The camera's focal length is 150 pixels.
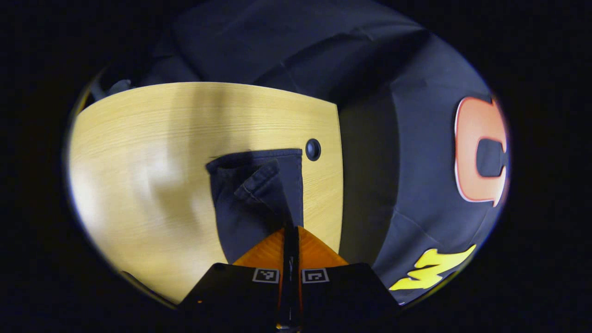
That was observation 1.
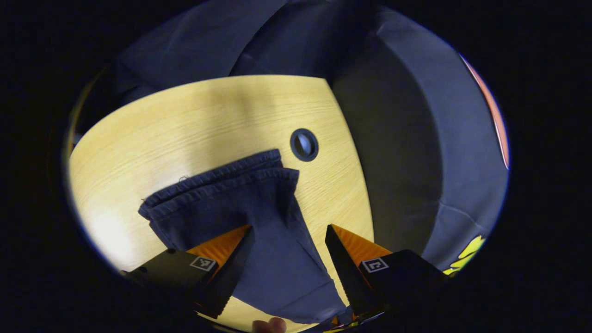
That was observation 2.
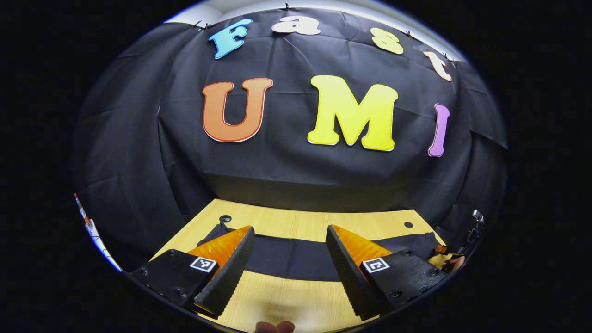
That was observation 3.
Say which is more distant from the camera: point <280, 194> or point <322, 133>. point <280, 194>
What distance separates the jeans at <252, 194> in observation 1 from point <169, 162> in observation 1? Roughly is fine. 13 centimetres
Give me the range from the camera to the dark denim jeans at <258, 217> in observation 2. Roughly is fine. 23 centimetres
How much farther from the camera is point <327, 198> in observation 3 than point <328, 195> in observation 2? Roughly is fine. 28 centimetres
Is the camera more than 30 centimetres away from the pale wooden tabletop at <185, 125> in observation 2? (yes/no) no
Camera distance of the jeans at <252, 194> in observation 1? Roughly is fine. 20 centimetres
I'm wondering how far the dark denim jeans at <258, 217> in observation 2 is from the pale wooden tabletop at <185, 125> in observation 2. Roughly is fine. 21 centimetres
